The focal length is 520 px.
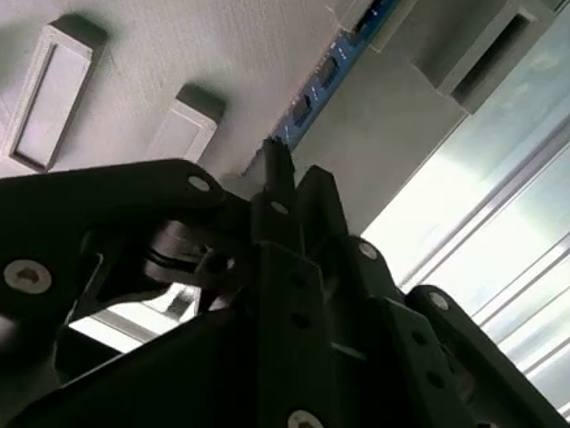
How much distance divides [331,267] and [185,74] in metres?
0.095

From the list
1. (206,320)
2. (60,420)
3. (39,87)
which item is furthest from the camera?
(39,87)

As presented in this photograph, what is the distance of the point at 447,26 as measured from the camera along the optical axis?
17.0 centimetres

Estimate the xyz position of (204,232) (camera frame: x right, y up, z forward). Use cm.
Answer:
(-1.7, -0.4, 10.7)

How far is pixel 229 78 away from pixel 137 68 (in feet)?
0.108

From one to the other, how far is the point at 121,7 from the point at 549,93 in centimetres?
15.2

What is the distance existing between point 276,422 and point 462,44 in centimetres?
13.1

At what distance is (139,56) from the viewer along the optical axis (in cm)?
17.7

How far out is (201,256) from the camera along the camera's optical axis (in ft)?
0.365

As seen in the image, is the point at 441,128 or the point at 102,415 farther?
the point at 441,128

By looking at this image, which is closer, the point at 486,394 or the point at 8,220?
the point at 8,220

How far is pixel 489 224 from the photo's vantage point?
0.216 meters

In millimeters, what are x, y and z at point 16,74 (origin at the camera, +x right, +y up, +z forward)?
(-98, 51, 182)

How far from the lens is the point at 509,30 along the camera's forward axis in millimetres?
152

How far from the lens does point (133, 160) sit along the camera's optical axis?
0.197 m

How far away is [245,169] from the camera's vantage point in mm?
199

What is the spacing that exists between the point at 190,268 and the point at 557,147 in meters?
0.154

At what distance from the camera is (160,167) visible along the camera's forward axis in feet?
0.380

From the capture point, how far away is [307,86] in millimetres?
175

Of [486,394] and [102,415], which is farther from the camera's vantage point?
[486,394]

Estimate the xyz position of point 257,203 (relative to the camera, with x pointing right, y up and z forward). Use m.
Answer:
(-0.007, 0.002, 0.123)

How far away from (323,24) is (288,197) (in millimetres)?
72

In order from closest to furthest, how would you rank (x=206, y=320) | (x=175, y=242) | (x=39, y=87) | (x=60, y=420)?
1. (x=60, y=420)
2. (x=206, y=320)
3. (x=175, y=242)
4. (x=39, y=87)
